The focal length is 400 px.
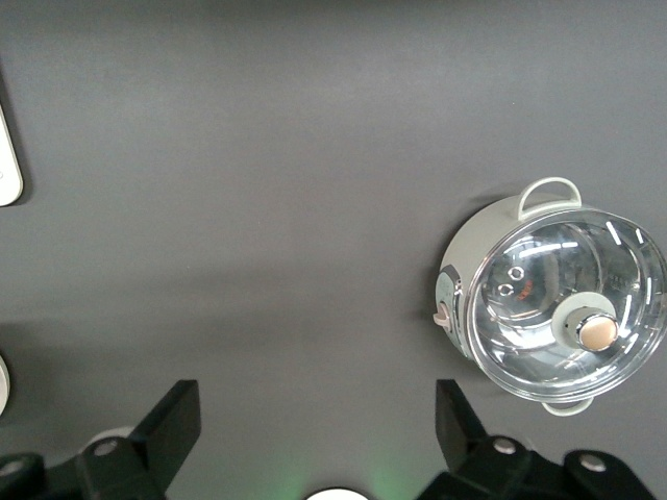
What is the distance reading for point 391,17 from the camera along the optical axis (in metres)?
0.508

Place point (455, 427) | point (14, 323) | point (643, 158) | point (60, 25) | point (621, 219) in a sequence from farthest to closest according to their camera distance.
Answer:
1. point (14, 323)
2. point (643, 158)
3. point (60, 25)
4. point (621, 219)
5. point (455, 427)

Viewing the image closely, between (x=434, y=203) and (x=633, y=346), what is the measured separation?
305 millimetres

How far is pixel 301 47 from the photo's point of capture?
1.692 ft

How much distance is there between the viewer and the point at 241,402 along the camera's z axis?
647 mm

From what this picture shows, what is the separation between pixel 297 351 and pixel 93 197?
369 millimetres

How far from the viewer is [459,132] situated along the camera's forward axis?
545 mm

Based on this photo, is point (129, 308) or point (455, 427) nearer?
point (455, 427)

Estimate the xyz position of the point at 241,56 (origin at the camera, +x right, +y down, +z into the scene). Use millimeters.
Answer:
(-123, -252, 518)

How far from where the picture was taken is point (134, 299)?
60.0 cm

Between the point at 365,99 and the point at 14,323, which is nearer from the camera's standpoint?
the point at 365,99

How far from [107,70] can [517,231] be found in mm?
549

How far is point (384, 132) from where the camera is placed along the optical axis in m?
0.543

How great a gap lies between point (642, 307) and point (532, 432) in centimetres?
29.3

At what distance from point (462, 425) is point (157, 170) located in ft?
1.786

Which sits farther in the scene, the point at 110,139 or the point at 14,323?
the point at 14,323

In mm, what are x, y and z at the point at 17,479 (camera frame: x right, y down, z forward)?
(-75, 54, 95)

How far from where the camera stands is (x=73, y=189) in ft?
1.829

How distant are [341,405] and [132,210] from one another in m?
0.434

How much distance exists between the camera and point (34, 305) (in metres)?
0.601

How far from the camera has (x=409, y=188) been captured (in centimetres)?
56.3

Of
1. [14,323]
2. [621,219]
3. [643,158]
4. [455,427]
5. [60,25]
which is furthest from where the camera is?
[14,323]

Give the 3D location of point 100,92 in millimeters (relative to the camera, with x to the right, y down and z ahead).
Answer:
(-310, -210, 526)
